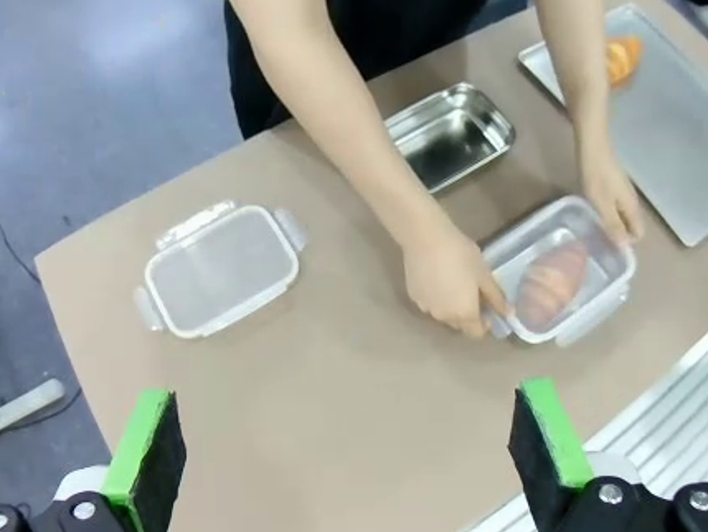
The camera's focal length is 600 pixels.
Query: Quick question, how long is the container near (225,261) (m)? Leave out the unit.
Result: 0.234
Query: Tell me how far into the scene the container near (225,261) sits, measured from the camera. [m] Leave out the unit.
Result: 0.772
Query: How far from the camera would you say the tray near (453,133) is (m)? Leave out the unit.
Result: 0.865
